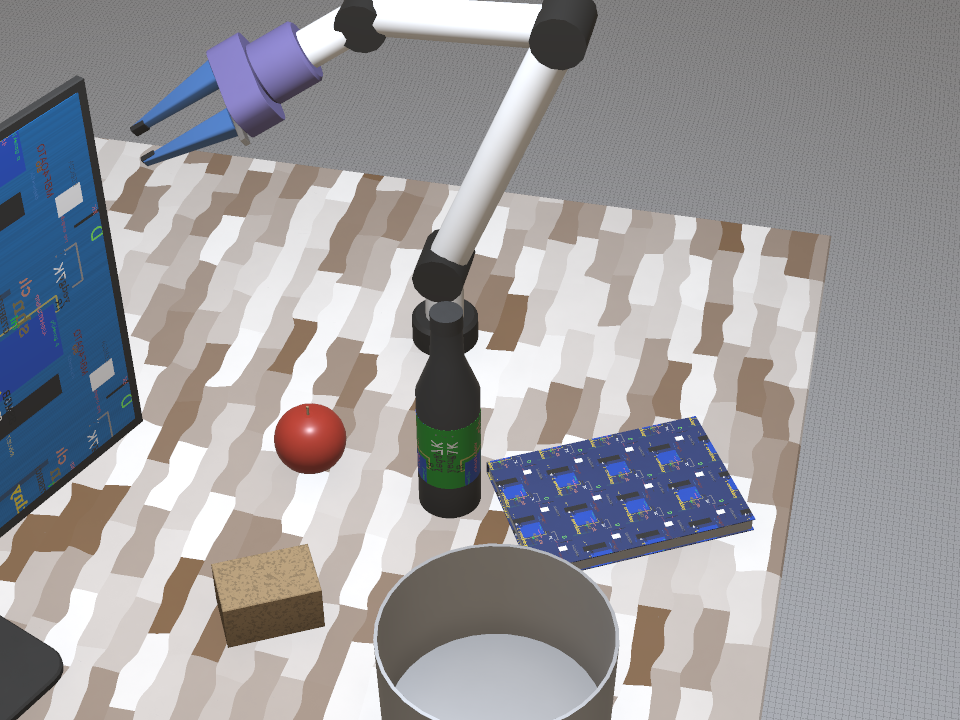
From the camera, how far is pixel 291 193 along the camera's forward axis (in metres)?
2.143

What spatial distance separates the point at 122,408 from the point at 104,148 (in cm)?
63.7

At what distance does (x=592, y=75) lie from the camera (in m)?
3.678

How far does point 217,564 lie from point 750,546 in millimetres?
494

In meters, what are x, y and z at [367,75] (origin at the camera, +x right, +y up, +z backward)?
(-0.225, 0.569, -3.682)

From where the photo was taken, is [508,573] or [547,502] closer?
[508,573]

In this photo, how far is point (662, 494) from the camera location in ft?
5.749

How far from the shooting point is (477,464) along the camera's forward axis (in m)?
1.726

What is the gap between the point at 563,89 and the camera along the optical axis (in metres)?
3.641

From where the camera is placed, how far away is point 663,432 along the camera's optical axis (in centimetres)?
181.6

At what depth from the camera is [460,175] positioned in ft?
11.234

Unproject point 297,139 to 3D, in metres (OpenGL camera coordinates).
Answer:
(-0.349, 0.421, -3.514)

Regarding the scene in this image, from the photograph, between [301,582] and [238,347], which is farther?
[238,347]

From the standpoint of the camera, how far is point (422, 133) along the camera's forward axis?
352.8cm

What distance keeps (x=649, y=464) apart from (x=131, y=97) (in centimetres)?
212.2

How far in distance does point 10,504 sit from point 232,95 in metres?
0.475

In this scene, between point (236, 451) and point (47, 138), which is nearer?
point (47, 138)
